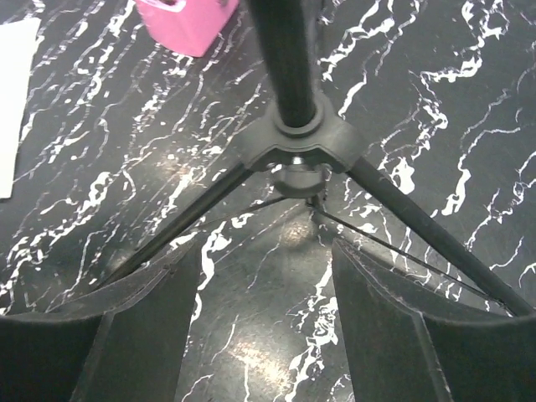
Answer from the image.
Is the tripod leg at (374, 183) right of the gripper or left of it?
right

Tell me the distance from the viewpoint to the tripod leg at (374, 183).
roughly 7.1 in

